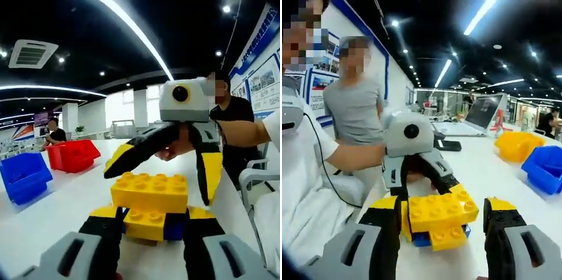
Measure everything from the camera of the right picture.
The wide yellow block near (439, 211): less than 4.1 cm from camera?
1. No
2. Yes
1.
which is nearer, the spot at (500, 53) or the open laptop near (480, 113)
1. the spot at (500, 53)
2. the open laptop near (480, 113)
2.
Pick the farther one: the spot at (486, 191) or the spot at (399, 67).
1. the spot at (399, 67)
2. the spot at (486, 191)
1.
Range to the spot at (339, 139)?
1. 45 cm
2. 71 cm
3. 176 cm
4. 112 cm
2.
Next, the distance between the open laptop near (480, 113) and the wide yellow block near (439, 211).
1. 34 cm
2. 72 cm
2.
Which one is closer to the lens, the spot at (381, 73) or the spot at (437, 61), in this image?
1. the spot at (437, 61)
2. the spot at (381, 73)
2.
